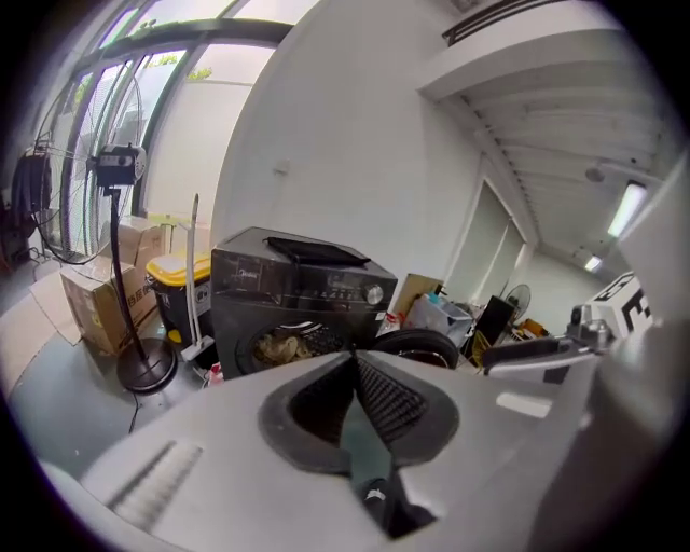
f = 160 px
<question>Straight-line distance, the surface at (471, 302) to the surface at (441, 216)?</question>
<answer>237.4 cm</answer>
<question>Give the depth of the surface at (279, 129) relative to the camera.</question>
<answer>78.1 cm</answer>
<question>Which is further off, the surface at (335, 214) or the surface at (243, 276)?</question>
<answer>The surface at (335, 214)</answer>
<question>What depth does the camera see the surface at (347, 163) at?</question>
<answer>100.5 cm</answer>
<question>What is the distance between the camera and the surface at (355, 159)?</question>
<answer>100.7 cm</answer>
